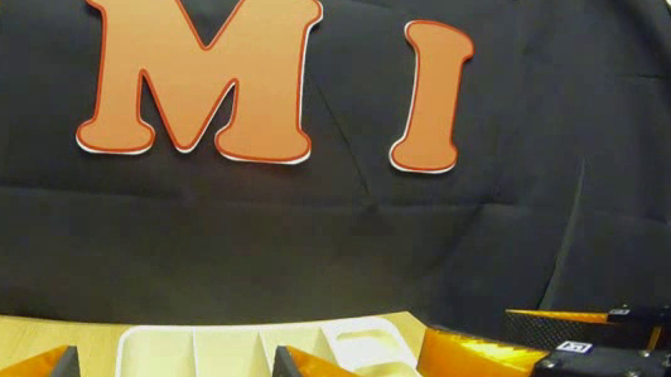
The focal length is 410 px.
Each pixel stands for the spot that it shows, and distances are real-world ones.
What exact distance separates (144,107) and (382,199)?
0.177 m

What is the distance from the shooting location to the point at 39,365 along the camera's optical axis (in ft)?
0.296

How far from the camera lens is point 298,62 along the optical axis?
0.815ft

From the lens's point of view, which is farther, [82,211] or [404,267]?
[404,267]

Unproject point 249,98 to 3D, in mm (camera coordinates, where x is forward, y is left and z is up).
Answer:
(246, 52, 64)

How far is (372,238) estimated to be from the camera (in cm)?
30.4

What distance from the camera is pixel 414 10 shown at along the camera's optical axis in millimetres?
272

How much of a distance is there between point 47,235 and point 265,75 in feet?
0.681

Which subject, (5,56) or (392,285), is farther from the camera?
(392,285)

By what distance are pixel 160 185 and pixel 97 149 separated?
0.170ft

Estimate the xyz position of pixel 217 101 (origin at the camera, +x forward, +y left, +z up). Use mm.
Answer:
(238, 71, 62)

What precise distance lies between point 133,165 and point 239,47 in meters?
0.113

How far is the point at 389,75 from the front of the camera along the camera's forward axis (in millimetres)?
277

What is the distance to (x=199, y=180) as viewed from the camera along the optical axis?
0.251 meters

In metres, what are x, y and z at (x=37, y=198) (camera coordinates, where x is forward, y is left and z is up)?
(0.229, 0.210, -0.008)

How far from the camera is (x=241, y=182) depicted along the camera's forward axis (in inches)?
10.17

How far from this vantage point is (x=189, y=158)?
24.8 cm

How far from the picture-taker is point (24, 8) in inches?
7.64

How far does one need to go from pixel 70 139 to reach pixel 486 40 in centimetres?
32.9

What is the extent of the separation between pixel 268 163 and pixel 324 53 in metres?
0.091

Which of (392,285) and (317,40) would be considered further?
(392,285)
